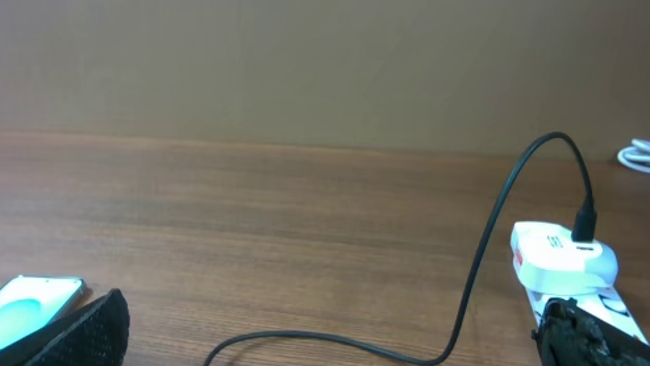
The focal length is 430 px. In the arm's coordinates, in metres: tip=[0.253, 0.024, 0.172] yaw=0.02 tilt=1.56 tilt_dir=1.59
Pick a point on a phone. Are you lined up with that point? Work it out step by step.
Phone: at (36, 299)
Going straight down, the gripper lands: below the image
Error right in the image ~ -0.244 m
Error up in the image ~ 0.191 m
Image right, in the arm's axes = (cos(yaw), sin(yaw)) = (cos(0.02), sin(0.02)) = (1.000, 0.020)
Image up, in the arm's axes = (-sin(yaw), cos(yaw)) = (-0.020, 1.000)
Move = error right * image right + error up * image up = -0.244 * (1.000, 0.020) + 0.191 * (-0.020, 1.000) = (-0.248, 0.186) m
New position = tip + move = (0.253, 0.024) + (-0.248, 0.186) = (0.005, 0.210) m
Distance to move = sqrt((-0.248)**2 + 0.186**2) = 0.310 m
Lined up (within 0.02 m)? 0.310 >= 0.02, so no
